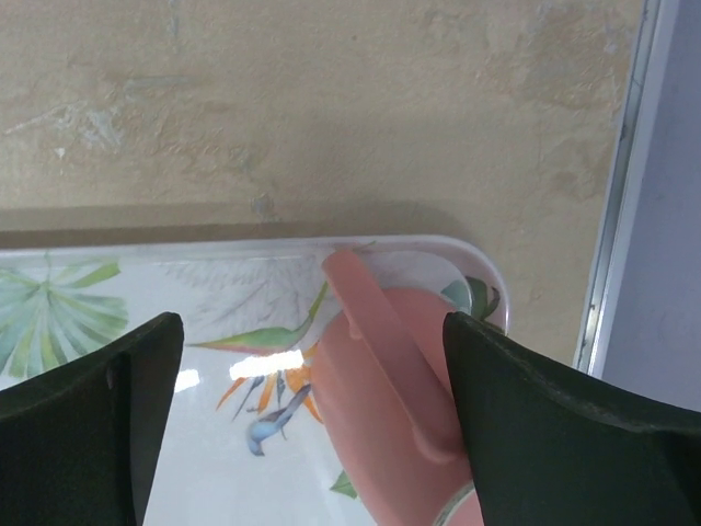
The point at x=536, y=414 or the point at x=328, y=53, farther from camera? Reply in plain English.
Of the point at x=536, y=414 and the point at x=328, y=53, the one with the larger depth is the point at x=328, y=53.

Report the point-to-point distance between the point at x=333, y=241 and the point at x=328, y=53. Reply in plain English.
The vector from the point at x=333, y=241 to the point at x=328, y=53 has a length of 0.08m.

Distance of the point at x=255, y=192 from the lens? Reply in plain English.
The camera sees the point at x=255, y=192 at a depth of 0.20m.

